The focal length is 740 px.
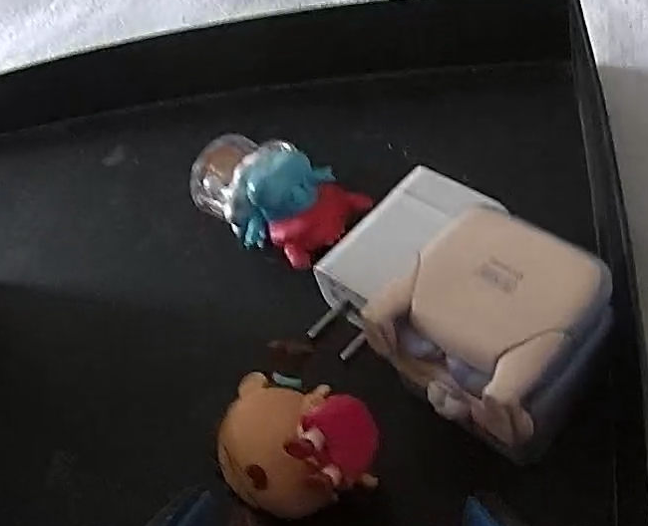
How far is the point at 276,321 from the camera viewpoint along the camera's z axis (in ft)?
0.72

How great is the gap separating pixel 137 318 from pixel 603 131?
0.15 meters

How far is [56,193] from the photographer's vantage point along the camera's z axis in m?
0.30

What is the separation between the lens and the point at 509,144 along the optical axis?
0.807ft

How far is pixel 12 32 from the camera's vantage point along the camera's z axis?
0.48 meters

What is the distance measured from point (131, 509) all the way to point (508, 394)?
10.6cm

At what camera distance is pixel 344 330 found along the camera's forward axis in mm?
211

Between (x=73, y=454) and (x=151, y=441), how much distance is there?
0.03 metres

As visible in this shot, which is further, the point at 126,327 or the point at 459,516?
the point at 126,327

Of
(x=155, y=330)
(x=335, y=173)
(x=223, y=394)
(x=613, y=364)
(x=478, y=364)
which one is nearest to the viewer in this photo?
(x=478, y=364)

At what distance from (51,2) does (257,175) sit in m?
0.37

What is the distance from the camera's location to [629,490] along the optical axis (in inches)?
5.67

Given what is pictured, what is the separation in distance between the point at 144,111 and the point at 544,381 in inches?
9.09

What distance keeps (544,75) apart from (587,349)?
0.15 m

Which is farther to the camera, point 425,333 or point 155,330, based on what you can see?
point 155,330

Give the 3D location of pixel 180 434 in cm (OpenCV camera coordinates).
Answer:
(-4.0, 4.7, 19.9)

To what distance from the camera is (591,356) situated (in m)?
0.15

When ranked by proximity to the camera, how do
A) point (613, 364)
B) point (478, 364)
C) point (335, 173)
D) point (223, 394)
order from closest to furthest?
point (478, 364), point (613, 364), point (223, 394), point (335, 173)

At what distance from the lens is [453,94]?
10.68 inches

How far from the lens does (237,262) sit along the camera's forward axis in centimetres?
24.0

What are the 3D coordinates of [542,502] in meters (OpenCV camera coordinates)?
(0.051, 0.055, 0.161)

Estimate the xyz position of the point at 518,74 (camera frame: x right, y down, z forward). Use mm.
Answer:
(74, -73, 270)

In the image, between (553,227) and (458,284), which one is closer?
(458,284)
